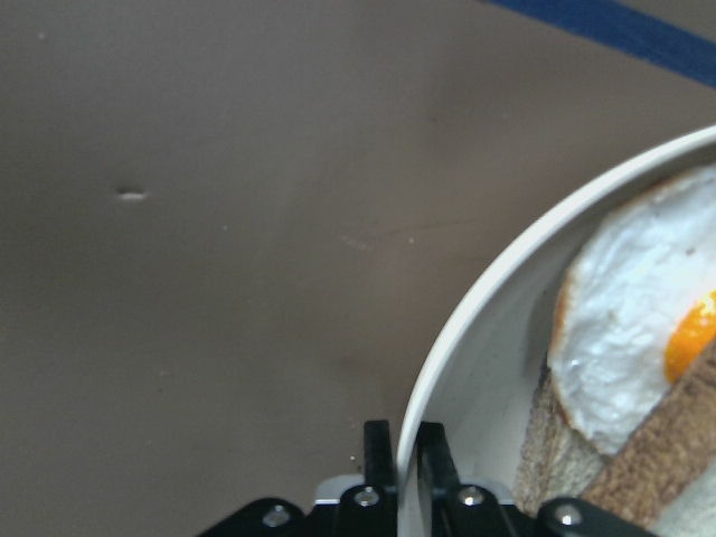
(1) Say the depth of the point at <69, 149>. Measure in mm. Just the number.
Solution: 124
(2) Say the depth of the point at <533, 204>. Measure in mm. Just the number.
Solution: 146
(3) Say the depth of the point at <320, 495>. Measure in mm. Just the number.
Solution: 128
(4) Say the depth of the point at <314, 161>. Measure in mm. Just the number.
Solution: 133
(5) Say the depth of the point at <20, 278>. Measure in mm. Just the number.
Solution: 135
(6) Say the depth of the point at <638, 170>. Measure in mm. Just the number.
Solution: 125
